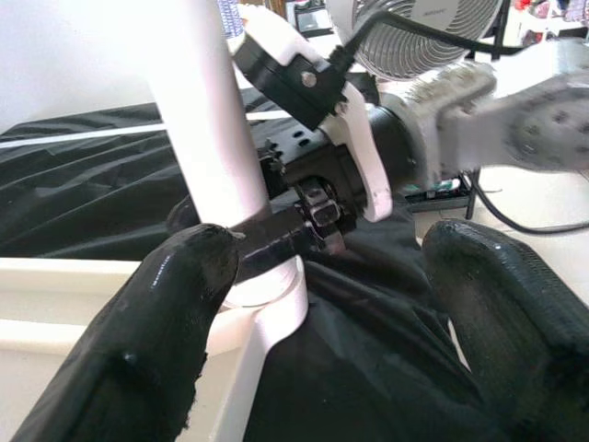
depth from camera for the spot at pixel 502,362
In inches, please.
around 2.6 inches
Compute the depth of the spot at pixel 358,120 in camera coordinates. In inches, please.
around 6.5 inches
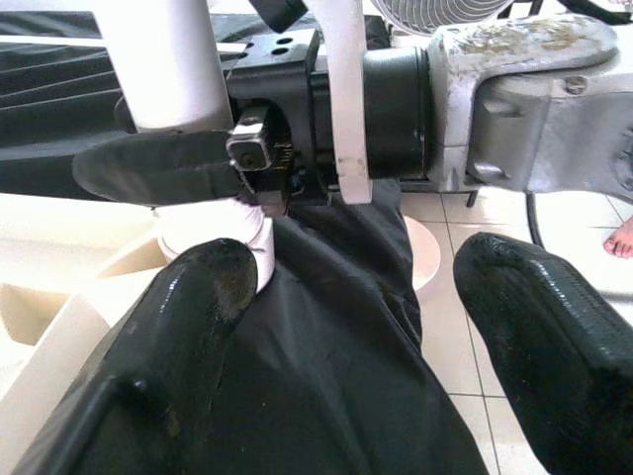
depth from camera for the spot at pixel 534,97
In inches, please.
around 4.1 inches
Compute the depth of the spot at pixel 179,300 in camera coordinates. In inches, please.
around 2.7 inches
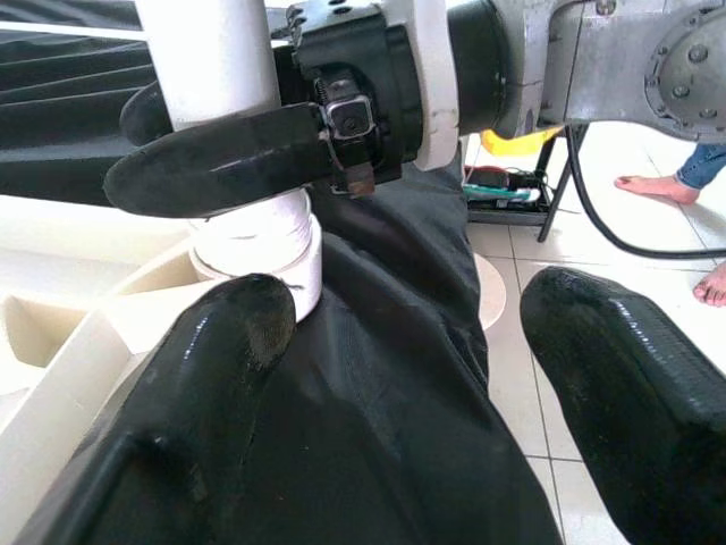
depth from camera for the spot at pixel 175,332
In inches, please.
around 2.8 inches
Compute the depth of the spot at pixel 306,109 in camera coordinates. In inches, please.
around 4.9 inches
